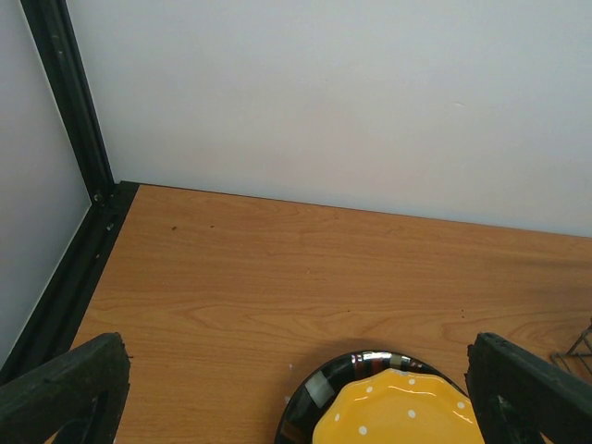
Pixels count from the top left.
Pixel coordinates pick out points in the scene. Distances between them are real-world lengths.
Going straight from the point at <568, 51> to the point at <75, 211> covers 64.6cm.
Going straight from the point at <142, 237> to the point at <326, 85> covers 30.0cm.
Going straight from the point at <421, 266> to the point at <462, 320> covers 8.9cm.
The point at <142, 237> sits 46.7cm from the camera.
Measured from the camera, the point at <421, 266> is 51.3cm away.
